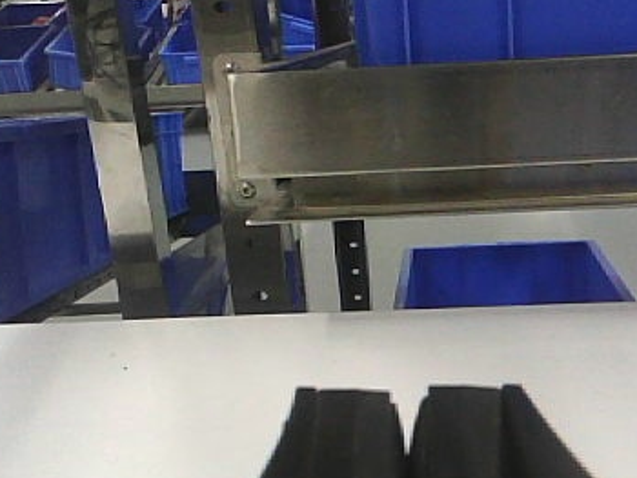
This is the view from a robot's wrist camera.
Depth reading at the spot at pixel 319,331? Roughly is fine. 62 cm
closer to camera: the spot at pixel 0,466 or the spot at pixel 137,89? the spot at pixel 0,466
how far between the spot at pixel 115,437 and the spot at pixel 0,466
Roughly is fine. 6 cm
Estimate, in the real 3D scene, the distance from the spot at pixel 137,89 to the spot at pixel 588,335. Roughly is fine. 38 cm
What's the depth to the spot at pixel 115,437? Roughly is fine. 53 cm
